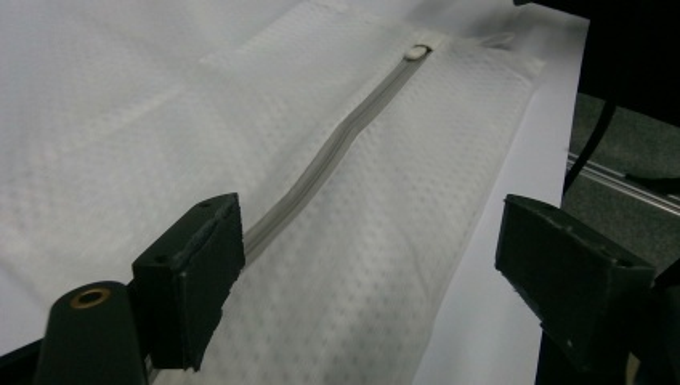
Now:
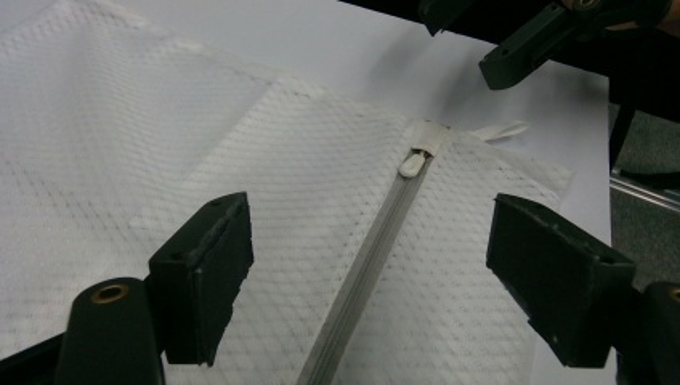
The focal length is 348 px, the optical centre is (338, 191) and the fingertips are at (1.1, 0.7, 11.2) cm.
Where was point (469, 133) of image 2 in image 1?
[464, 39]
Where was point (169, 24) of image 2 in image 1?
out of view
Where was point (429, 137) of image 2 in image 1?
[431, 37]
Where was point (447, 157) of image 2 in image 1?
[444, 52]
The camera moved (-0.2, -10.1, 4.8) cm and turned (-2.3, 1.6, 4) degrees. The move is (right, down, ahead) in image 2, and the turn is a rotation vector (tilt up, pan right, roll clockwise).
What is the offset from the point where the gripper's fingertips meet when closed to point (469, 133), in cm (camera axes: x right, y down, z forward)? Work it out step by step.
Same point in image 1: (464, 39)
Lens distortion: small
With the camera's turn undone = (464, 39) rotated by (2.3, -1.6, -4) degrees = (444, 15)
Shift in y = 15 - 133 = -118 px
Pixels from centre = 15 - 191 = -176 px
Depth = (focal length × move down - pixels from centre × move ahead) / shift = (348 × (-10.1) - (-176) × 4.8) / (-118) = (-3514.8 - (-844.8)) / (-118) = -2670 / (-118) = 22.6 cm
Right of the camera = (x - centre x) × depth / focal length = (469 - 338) × 22.6 / 348 = 8.5 cm
Down from the camera = (y - centre y) × depth / focal length = (133 - 191) × 22.6 / 348 = -3.8 cm
From the fingertips = (right, down, depth) - fingertips = (8.5, -3.8, 22.6) - (1.1, 0.7, 11.2) = (7.4, -4.5, 11.4) cm
Between the fingers? no
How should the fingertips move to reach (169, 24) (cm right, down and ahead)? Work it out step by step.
Same point in image 1: out of view, so can't triangulate
Estimated depth ≈ 28.1 cm
Right of the camera ≈ -13.8 cm
Down from the camera ≈ -13.6 cm
From the fingertips = (right, down, depth) - fingertips = (-13.8, -13.6, 28.1) - (1.1, 0.7, 11.2) = (-14.9, -14.3, 16.9) cm
Between the fingers? no
